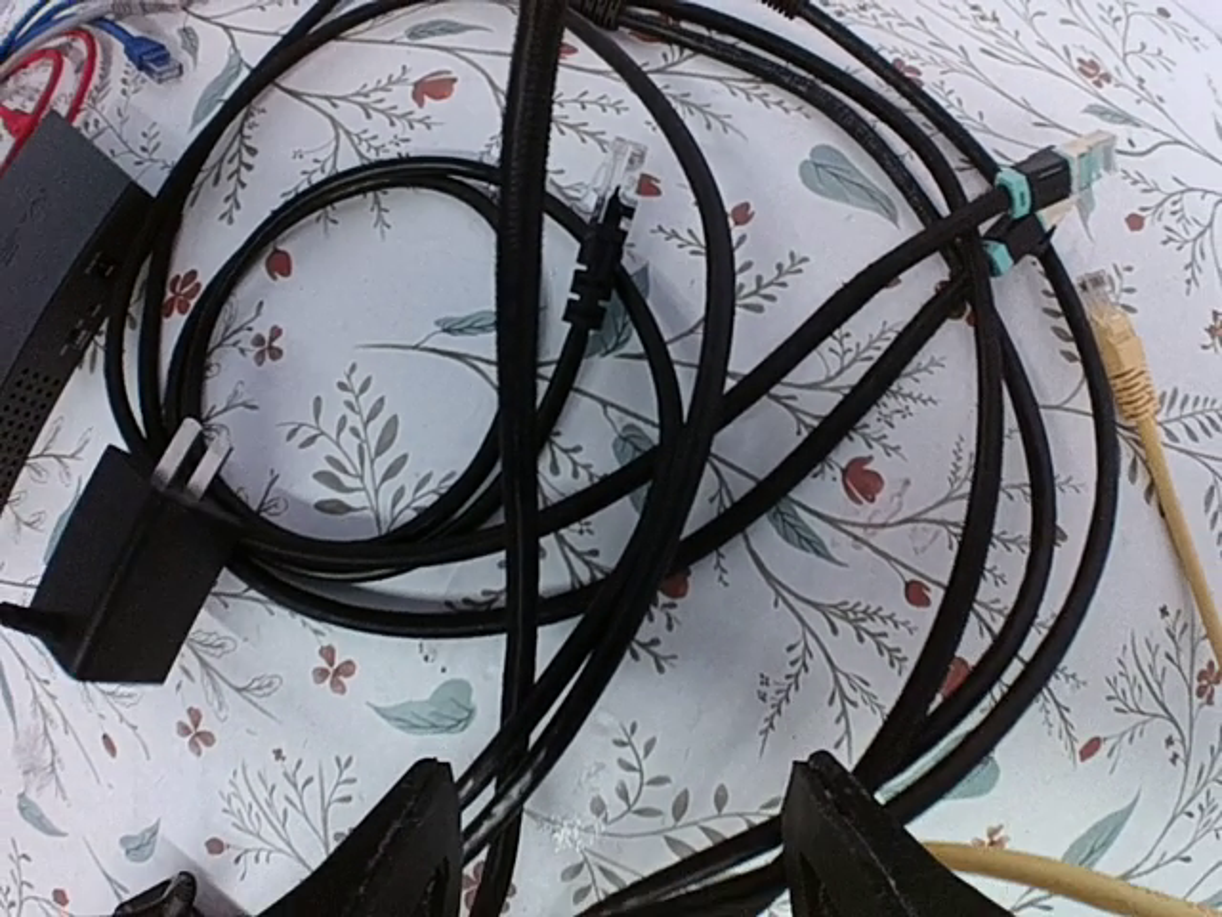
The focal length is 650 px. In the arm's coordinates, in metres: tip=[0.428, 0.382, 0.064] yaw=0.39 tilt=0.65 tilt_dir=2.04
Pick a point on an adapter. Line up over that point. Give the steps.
Adapter: at (73, 211)
Going straight down, the gripper lands at: (636, 722)
Offset right in the image ~ -0.184 m
Offset up in the image ~ 0.150 m
Image right, in the arm's axes = (cos(yaw), sin(yaw)) = (cos(0.39), sin(0.39)) = (0.925, 0.380)
Image up, in the arm's axes = (-sin(yaw), cos(yaw)) = (-0.380, 0.925)
Move = offset right * image right + offset up * image up = -0.184 * (0.925, 0.380) + 0.150 * (-0.380, 0.925) = (-0.227, 0.069) m
New position = tip + move = (0.428, 0.382) + (-0.227, 0.069) = (0.201, 0.451) m
Distance to move = sqrt((-0.227)**2 + 0.069**2) = 0.237 m
Already lined up (within 0.02 m)? 0.237 >= 0.02, so no
